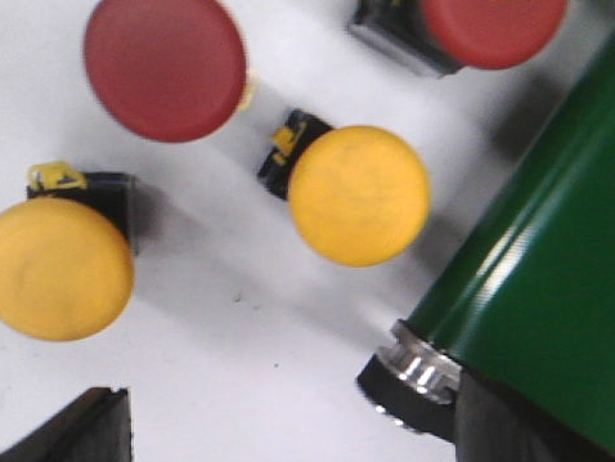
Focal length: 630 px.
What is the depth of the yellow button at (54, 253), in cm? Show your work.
Physical span ~ 3.7 cm
Edge pixels: (54, 198), (54, 340)
Span in the image = 340 - 198 = 142 px
Depth = focal length * physical span / span in the image = 630 * 3.7 / 142 = 16.4 cm
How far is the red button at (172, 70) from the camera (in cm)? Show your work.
Physical span ~ 3.7 cm
Edge pixels: (86, 70), (246, 70)
Span in the image = 246 - 86 = 160 px
Depth = focal length * physical span / span in the image = 630 * 3.7 / 160 = 14.6 cm
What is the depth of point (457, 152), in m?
0.243
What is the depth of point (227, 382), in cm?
25.8
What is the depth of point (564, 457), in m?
0.086
